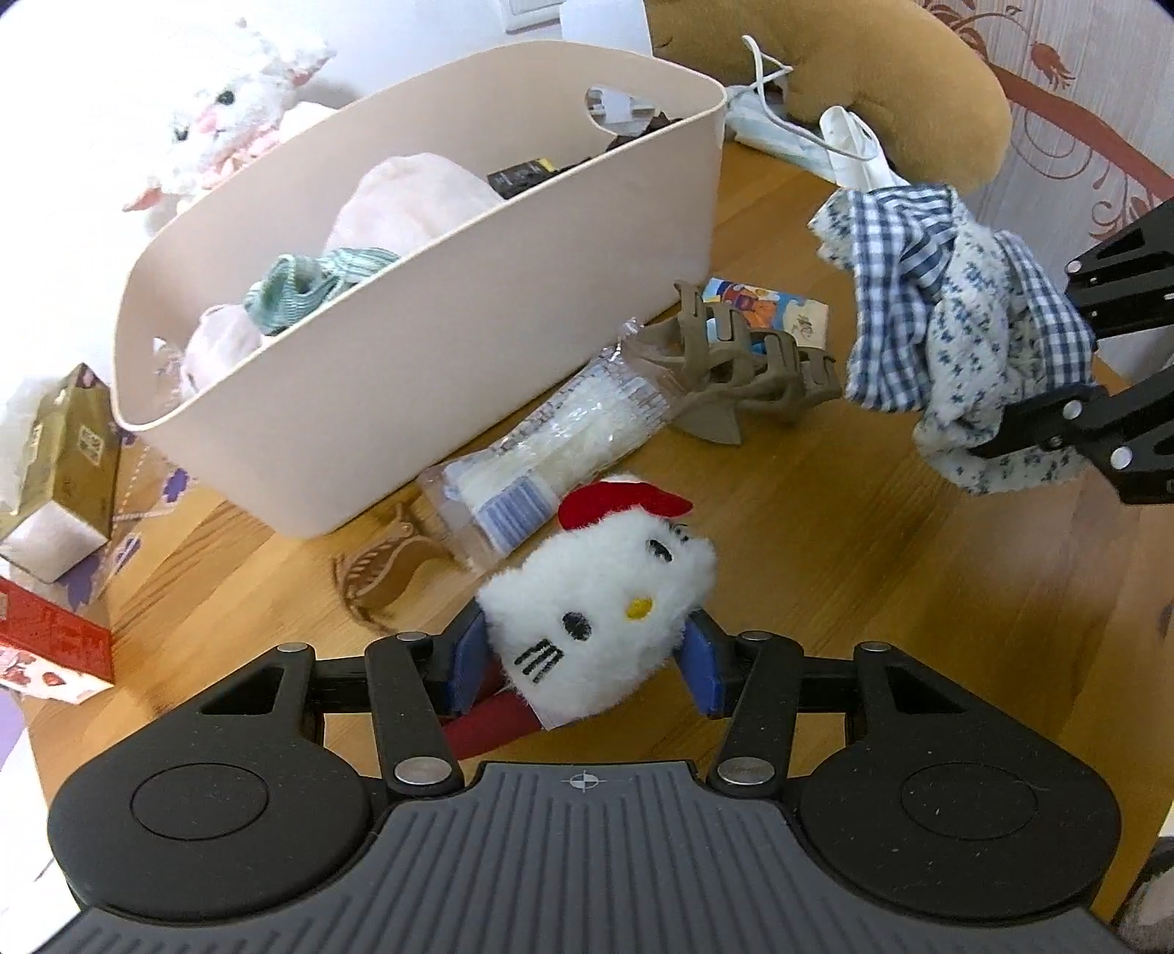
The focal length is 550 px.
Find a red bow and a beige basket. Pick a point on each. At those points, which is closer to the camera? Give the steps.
Red bow: at (612, 500), depth ~ 15.2 cm
Beige basket: at (412, 352), depth ~ 18.5 cm
Comparison: 15.2 < 18.5
Closer: red bow
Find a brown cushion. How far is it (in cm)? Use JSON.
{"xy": [880, 80], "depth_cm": 34.9}
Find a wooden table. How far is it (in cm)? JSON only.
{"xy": [843, 601], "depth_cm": 19.9}
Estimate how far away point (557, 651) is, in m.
0.130
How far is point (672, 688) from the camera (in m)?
0.194
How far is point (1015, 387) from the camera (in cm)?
13.3
